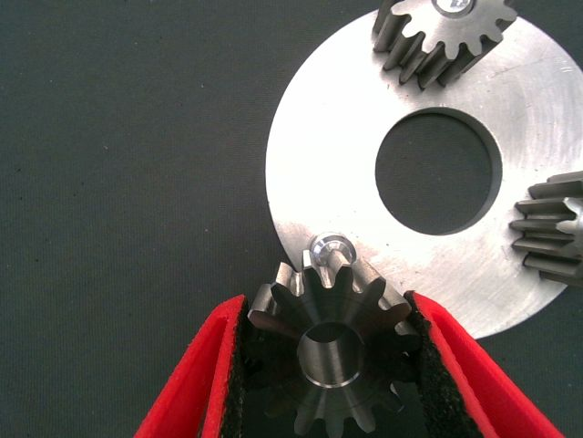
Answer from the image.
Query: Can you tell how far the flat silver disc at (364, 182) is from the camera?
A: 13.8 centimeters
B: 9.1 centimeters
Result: A
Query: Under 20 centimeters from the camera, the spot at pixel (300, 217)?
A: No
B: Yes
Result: B
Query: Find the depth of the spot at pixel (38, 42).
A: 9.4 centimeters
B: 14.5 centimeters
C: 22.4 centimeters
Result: B
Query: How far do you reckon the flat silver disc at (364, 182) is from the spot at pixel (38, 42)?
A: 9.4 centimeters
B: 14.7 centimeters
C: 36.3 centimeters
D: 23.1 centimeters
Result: B
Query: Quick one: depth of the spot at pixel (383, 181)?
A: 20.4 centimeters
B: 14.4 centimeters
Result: B
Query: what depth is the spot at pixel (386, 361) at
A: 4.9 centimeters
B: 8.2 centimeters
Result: B
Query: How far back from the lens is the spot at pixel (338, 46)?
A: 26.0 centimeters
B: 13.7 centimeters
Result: B
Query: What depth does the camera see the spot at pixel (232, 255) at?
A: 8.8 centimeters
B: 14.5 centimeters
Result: B
